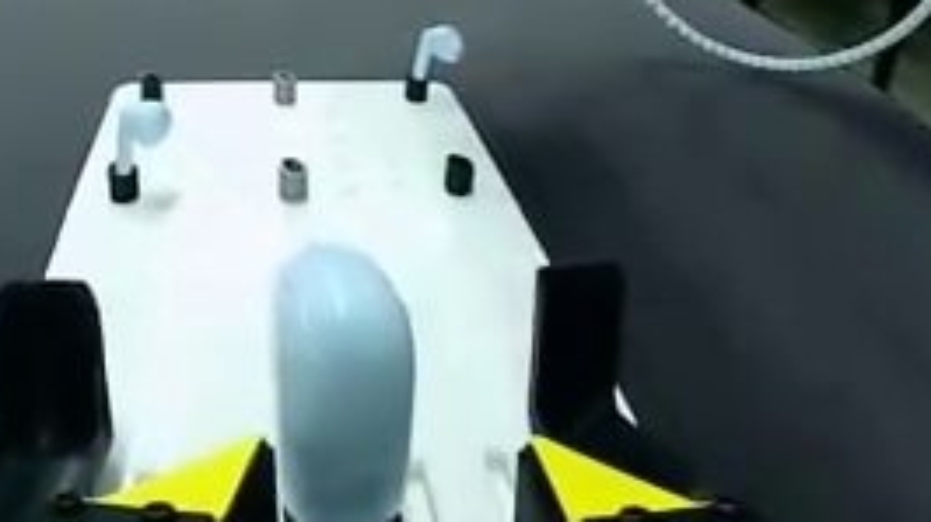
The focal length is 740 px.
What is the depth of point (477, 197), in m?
0.27
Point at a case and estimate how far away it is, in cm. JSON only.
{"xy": [344, 373], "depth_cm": 10.3}
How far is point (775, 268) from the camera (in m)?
0.25
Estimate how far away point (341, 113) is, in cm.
31.8
